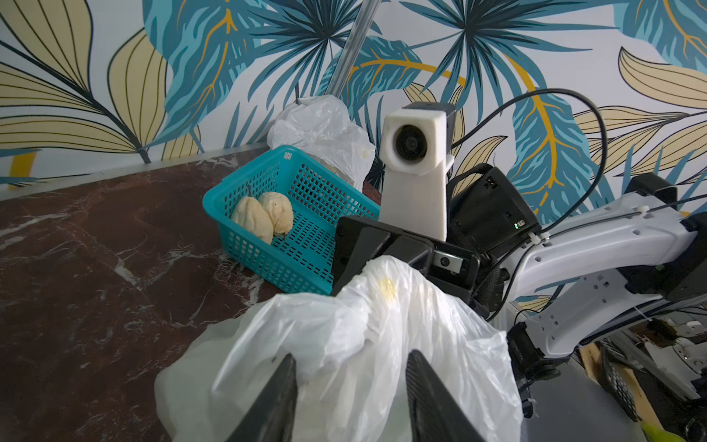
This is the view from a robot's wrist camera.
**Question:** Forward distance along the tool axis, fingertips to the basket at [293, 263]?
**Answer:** Roughly 0.215 m

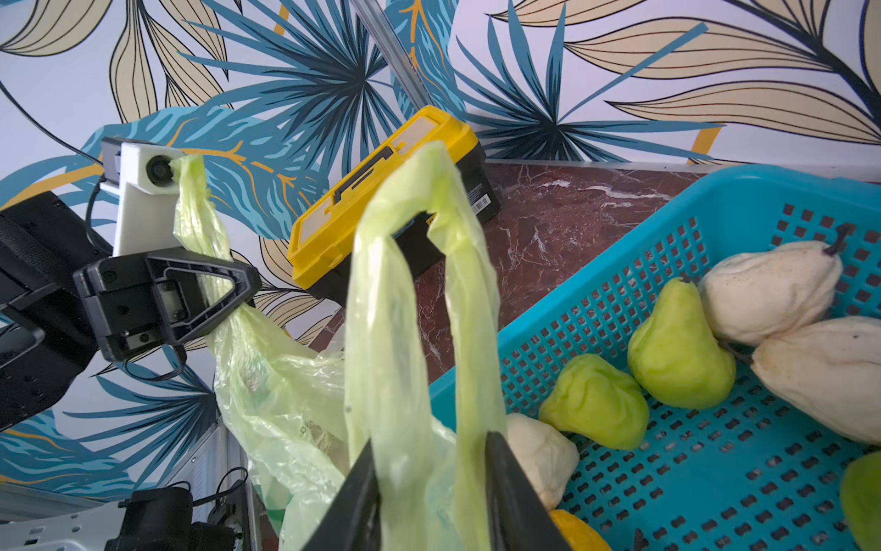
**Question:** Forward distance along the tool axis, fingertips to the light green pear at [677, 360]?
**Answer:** Roughly 0.118 m

